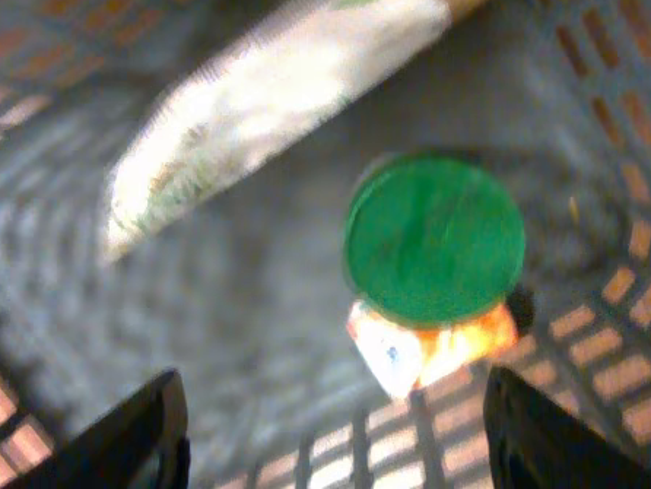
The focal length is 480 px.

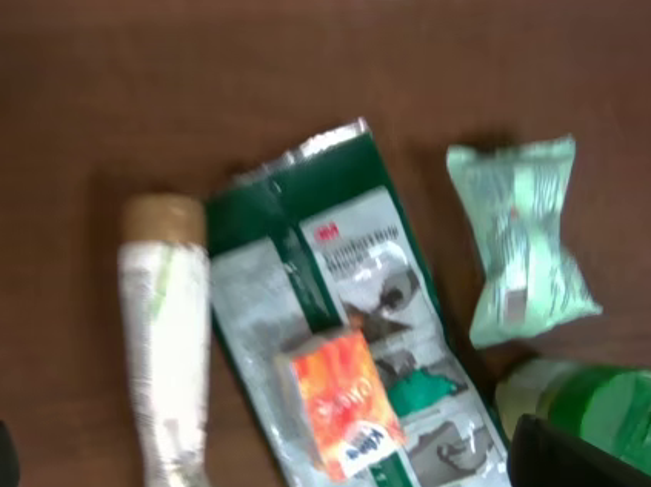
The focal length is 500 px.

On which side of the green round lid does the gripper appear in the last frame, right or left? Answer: left
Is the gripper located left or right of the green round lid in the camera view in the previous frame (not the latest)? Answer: left
